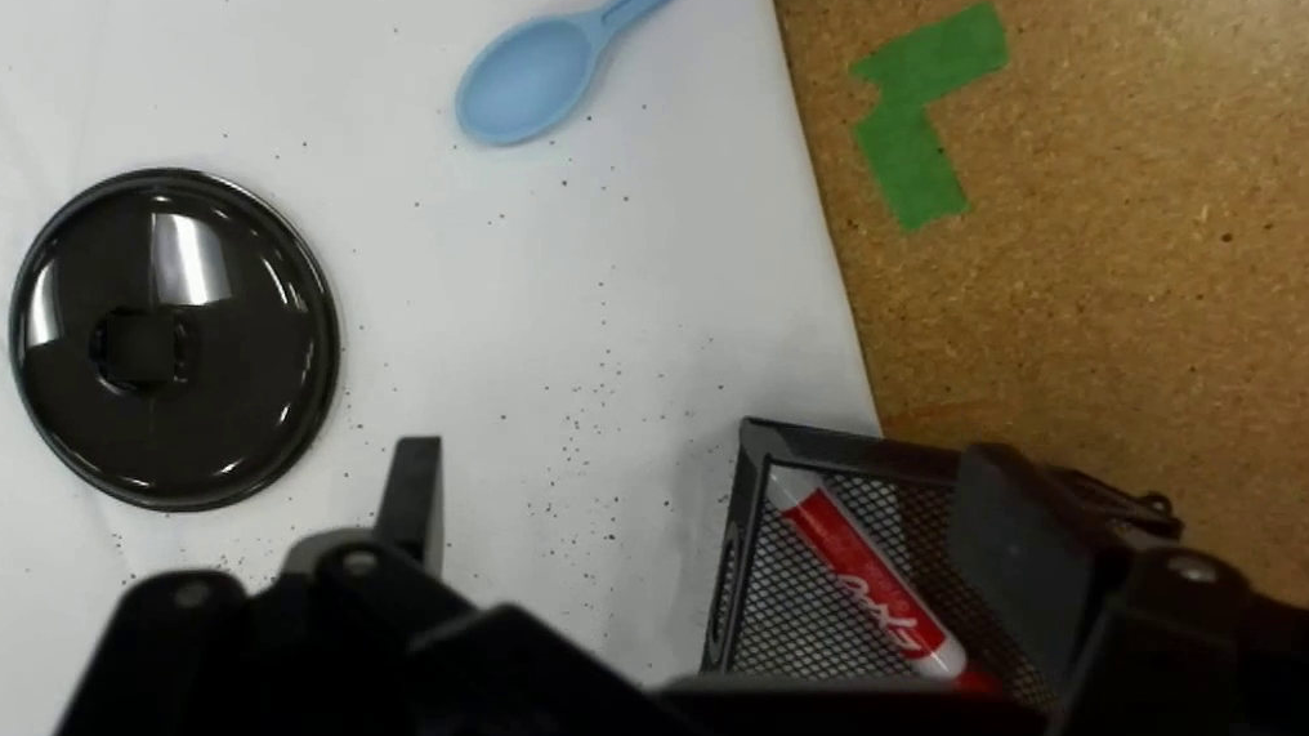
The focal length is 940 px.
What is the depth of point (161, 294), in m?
0.33
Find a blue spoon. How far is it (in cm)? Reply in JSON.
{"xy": [528, 83], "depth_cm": 31.3}
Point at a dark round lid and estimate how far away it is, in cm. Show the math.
Location: (244, 404)
Opposite edges: (174, 169), (174, 512)
Apparent span = 512 − 169 = 343 px
Actual span ≈ 12.2 cm
Depth = focal length × actual span / apparent span = 940 × 12.2 / 343 = 33.4 cm
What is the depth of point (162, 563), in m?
0.35
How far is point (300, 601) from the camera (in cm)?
11.4
